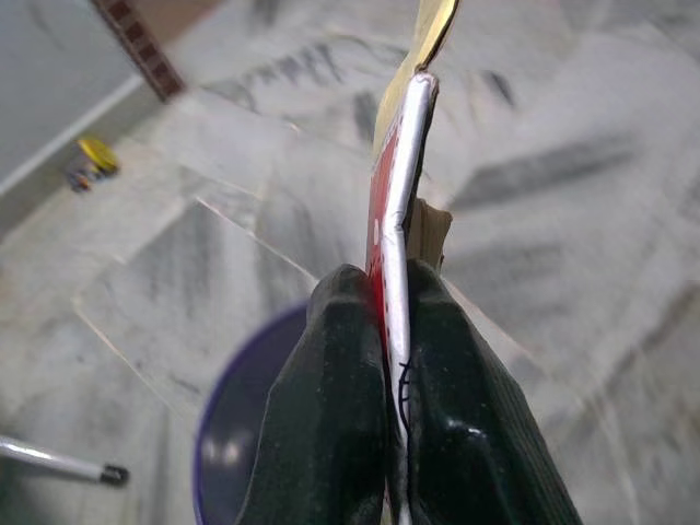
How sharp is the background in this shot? Rather soft and blurry.
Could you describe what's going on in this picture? Two dark gripper fingers are pinching a thin, flat item seen edge-on, with silvery, red and yellowish parts. Below is a pale floor with grey streaks, where a round, dark bluish-purple object sits partly hidden behind the gripper. A small yellow item lies near the wall, and a silvery rod with a dark tip pokes in from the left.
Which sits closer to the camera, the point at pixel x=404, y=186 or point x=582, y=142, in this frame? the point at pixel x=404, y=186
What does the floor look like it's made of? It looks like marble or marble-patterned tile.
